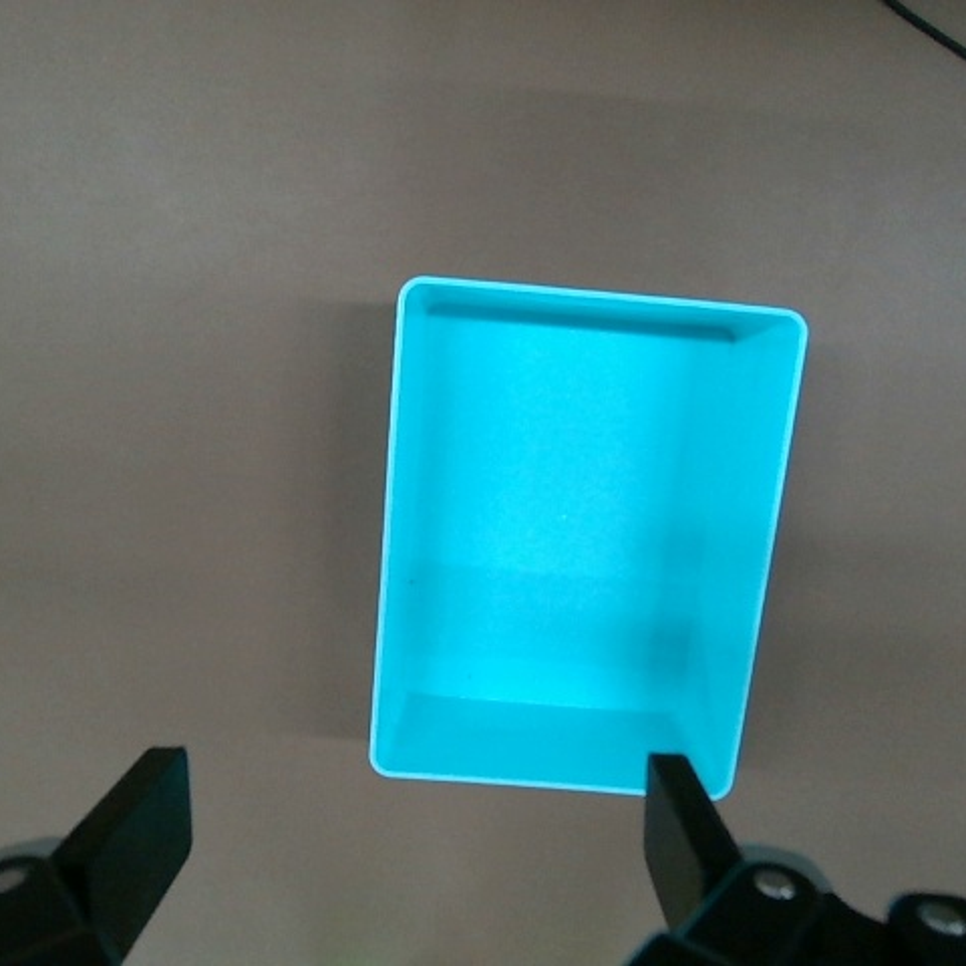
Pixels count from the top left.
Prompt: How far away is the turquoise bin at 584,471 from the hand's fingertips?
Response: 42.5 cm

